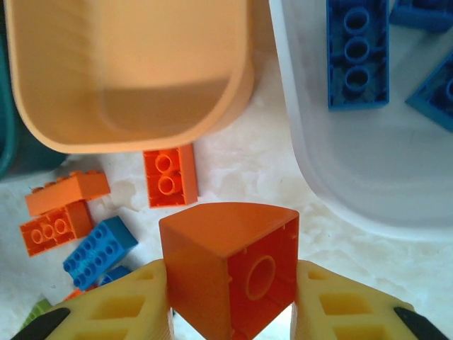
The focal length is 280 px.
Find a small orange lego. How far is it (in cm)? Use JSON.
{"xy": [168, 168], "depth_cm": 20.4}
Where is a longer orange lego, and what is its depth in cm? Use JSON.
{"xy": [230, 253], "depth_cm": 6.7}
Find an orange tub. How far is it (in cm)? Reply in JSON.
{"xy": [114, 76], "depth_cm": 23.4}
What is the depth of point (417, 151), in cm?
16.7
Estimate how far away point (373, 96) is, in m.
0.16
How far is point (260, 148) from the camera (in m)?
0.20
